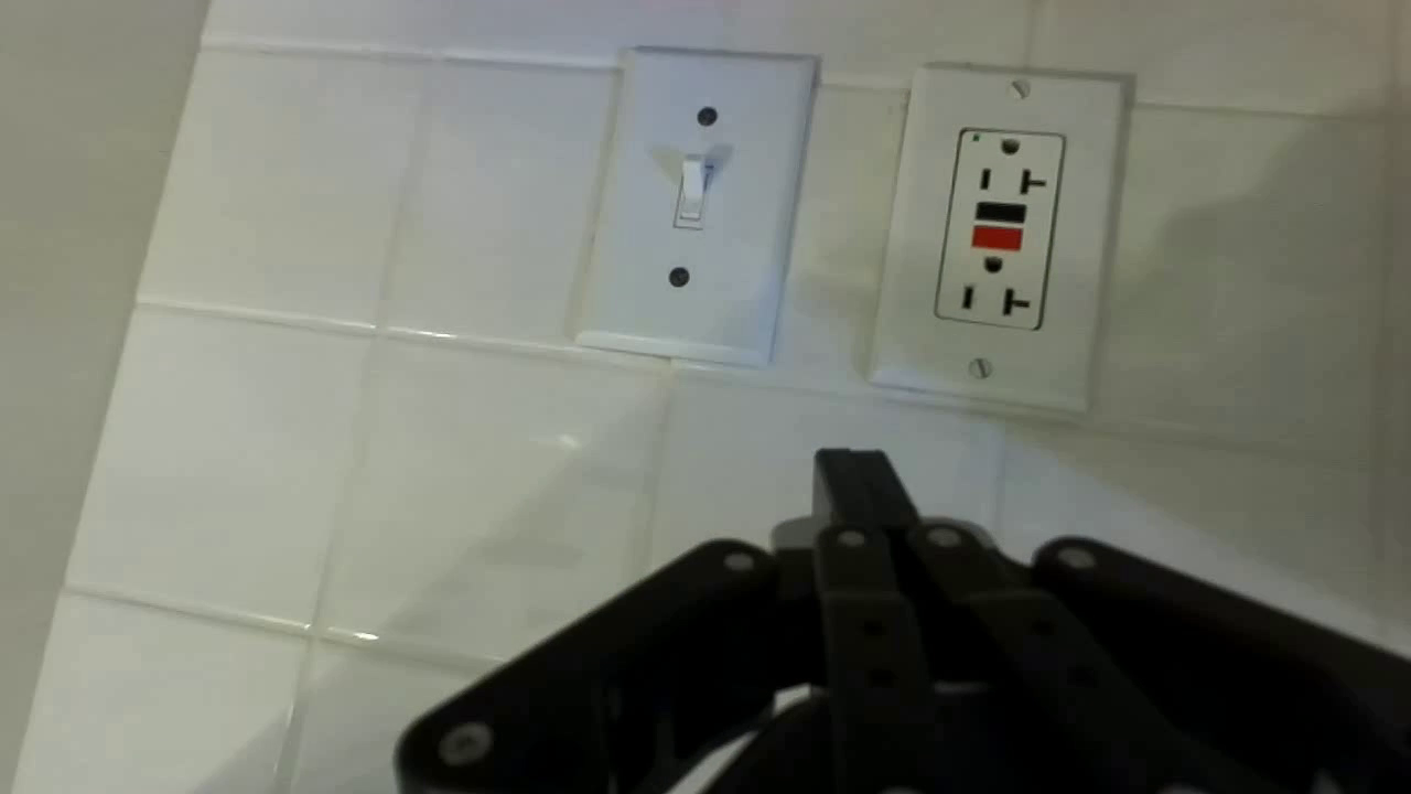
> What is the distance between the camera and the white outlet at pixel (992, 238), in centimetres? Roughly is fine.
27 cm
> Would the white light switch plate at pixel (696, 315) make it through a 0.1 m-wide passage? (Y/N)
Y
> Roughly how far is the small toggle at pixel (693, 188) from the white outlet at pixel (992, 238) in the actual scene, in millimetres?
102 mm
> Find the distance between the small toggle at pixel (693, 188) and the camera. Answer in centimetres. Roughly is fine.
28 cm
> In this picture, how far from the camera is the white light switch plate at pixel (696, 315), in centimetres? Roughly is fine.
28 cm
